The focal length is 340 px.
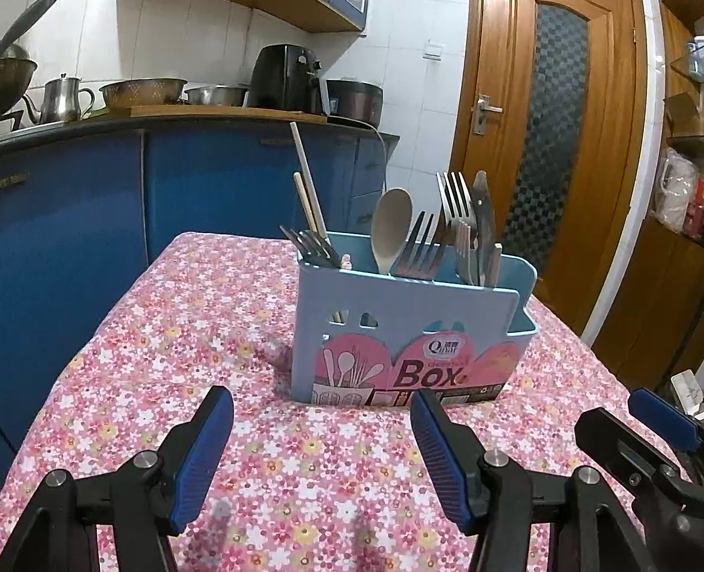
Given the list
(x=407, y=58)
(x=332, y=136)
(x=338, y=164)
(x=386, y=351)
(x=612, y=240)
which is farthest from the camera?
(x=407, y=58)

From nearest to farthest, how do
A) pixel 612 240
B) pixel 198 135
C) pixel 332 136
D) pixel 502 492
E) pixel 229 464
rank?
pixel 502 492, pixel 229 464, pixel 198 135, pixel 332 136, pixel 612 240

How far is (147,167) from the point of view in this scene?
453 mm

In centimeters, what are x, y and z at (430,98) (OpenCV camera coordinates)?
(36.8, -85.6, 133.8)

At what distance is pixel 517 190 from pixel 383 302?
1.384 metres

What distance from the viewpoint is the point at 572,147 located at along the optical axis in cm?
113.8

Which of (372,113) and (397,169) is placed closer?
(372,113)

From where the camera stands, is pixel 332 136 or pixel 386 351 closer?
pixel 386 351

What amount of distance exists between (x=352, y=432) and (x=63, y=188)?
0.472 m

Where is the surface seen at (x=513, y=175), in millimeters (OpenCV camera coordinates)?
(700, -479, 1283)

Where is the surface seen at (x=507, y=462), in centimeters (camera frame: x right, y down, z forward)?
(4.1, 4.4, 7.0)

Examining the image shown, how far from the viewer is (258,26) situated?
1.077 m

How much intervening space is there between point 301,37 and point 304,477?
5.908ft

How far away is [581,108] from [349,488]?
1.607m

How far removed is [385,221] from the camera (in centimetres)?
23.1

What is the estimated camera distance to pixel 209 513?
13.8cm

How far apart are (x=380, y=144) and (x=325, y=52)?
0.643 m

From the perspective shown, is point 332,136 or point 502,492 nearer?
point 502,492

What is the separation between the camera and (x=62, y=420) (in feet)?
0.507

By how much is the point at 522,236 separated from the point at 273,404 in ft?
4.754

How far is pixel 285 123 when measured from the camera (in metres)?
0.746

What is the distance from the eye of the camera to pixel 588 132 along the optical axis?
107.6cm

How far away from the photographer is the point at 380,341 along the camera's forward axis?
0.695ft
